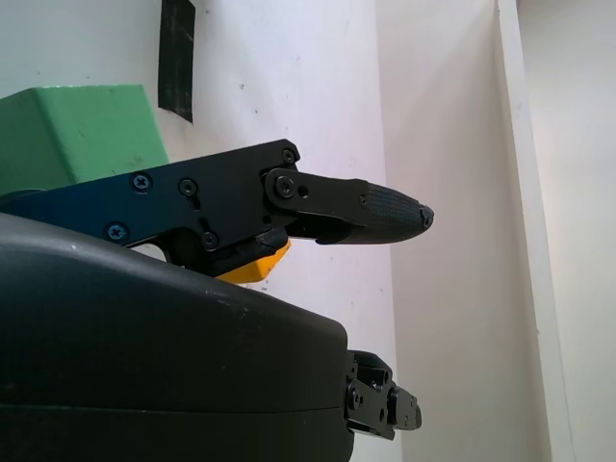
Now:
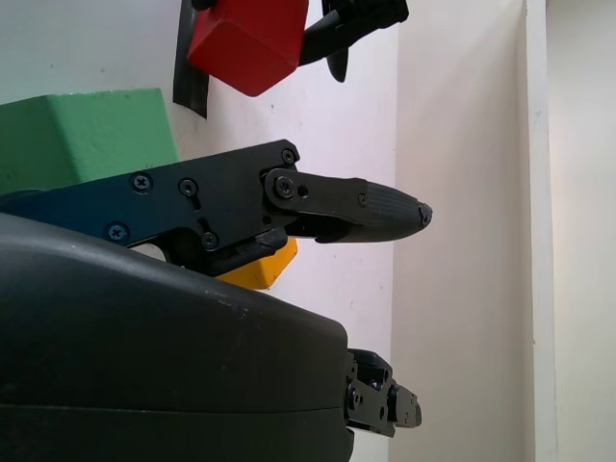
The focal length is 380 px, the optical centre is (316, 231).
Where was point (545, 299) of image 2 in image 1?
[544, 289]
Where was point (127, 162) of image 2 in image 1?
[115, 152]
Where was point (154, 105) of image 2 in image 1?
[138, 101]
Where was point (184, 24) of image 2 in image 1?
[165, 33]
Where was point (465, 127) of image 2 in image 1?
[451, 127]
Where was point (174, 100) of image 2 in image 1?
[159, 104]
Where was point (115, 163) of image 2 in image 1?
[103, 152]
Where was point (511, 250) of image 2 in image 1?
[507, 244]
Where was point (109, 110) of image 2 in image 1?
[95, 103]
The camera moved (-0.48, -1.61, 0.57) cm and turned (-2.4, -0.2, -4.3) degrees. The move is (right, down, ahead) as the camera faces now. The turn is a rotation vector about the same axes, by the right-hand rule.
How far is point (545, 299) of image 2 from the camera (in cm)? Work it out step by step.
In image 1: (544, 289)
Lens distortion: small
With the camera's turn undone = (544, 289) rotated by (2.4, 0.2, 4.3) degrees = (540, 290)
Disparity in y = 290 − 299 = -9 px, too small to triangulate
Depth by eye ≈ 71.4 cm
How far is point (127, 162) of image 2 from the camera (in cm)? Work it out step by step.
In image 1: (115, 152)
Lens distortion: small
With the camera's turn undone = (115, 152) rotated by (2.4, 0.2, 4.3) degrees = (122, 120)
Disparity in y = 120 − 162 = -42 px
Pixels from centre = 120 − 231 = -111 px
Depth = (focal length × move down − pixels from centre × move ahead) ÷ disparity = (380 × (-1.61) − (-111) × 0.57) ÷ (-42) = (-611.8 − (-63.27)) ÷ (-42) = -548.53 ÷ (-42) = 13.1 cm
